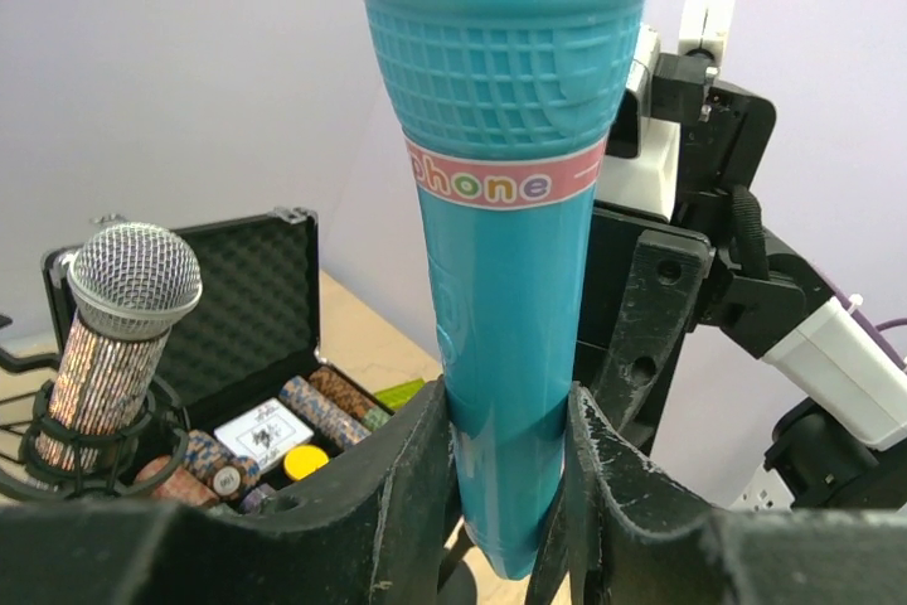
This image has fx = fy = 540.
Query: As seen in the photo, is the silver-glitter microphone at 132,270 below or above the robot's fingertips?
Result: above
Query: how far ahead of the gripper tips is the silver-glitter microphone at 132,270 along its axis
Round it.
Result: 4 in
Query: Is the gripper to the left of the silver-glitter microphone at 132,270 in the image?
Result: no
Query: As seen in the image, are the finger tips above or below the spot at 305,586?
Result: above
